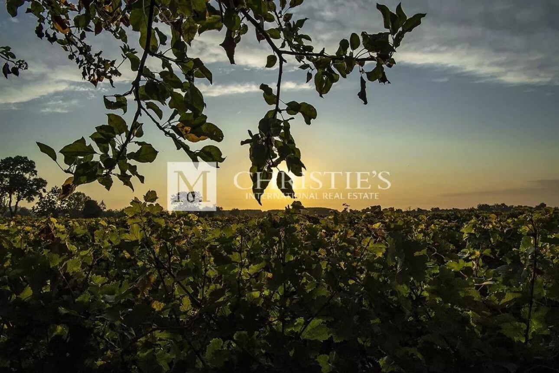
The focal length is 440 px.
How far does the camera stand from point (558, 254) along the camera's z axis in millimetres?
2693

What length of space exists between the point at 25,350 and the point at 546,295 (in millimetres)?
2468

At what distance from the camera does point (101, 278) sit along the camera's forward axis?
92.2 inches

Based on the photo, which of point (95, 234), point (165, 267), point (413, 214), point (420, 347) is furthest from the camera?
point (413, 214)

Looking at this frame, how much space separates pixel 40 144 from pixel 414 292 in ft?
6.14

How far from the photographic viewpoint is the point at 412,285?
233 centimetres

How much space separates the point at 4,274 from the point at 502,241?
15.9 ft

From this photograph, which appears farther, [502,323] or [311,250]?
[311,250]

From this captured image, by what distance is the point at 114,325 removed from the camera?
6.68ft

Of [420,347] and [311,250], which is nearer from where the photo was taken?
[420,347]

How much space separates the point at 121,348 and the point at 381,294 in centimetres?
121

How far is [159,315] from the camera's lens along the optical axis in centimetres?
187

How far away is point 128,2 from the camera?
2834mm

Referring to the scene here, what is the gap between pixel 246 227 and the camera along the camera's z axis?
3324 millimetres

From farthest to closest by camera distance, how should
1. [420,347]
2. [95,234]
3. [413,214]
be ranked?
[413,214] > [95,234] > [420,347]

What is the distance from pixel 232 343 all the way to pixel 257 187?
2.34 ft

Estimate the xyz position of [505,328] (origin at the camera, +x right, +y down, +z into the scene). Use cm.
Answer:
(96, 60, 185)

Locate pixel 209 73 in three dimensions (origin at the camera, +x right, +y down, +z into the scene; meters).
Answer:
(-0.31, -0.50, 1.94)

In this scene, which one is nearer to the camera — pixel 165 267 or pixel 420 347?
pixel 420 347

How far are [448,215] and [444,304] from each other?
43.5ft

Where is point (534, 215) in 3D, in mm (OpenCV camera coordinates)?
(2060, 235, 3516)

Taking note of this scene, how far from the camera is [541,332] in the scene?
1.92m

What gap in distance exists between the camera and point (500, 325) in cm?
187
